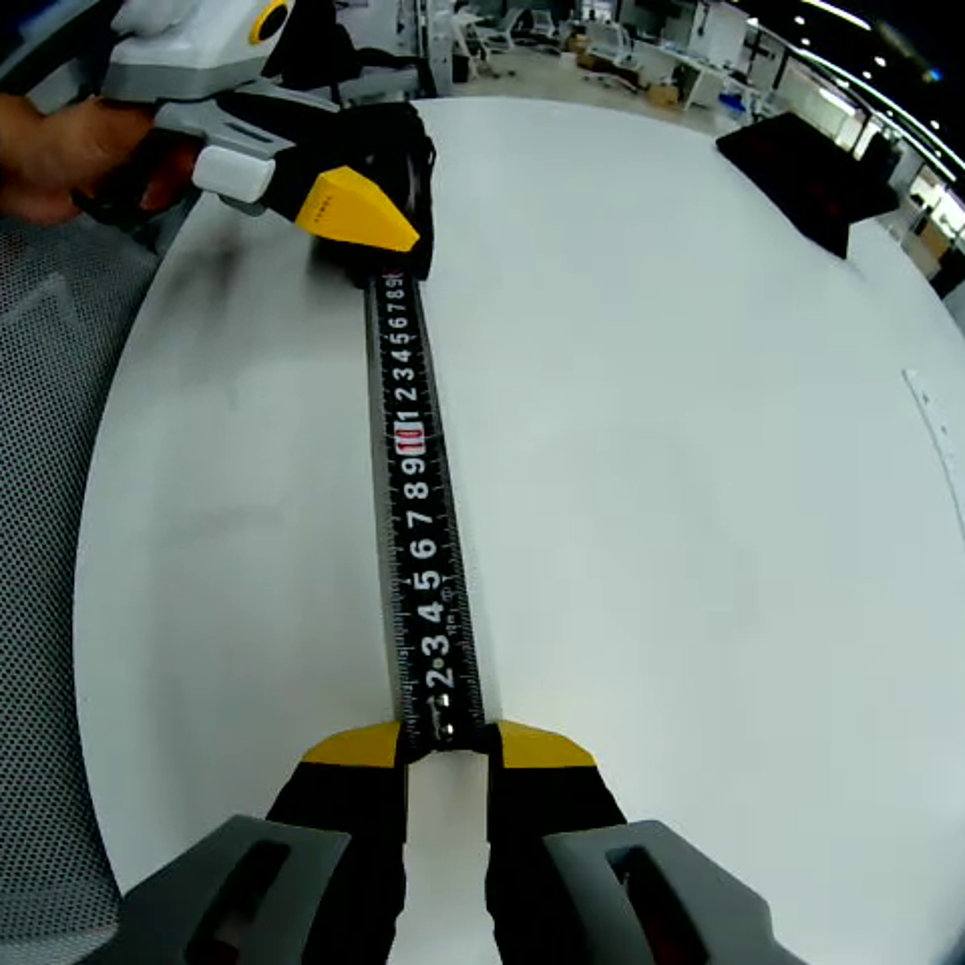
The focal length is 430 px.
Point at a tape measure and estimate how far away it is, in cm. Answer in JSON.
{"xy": [441, 712], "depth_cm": 10.6}
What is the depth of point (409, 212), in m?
0.159
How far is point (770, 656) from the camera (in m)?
0.129
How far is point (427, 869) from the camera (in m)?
0.108
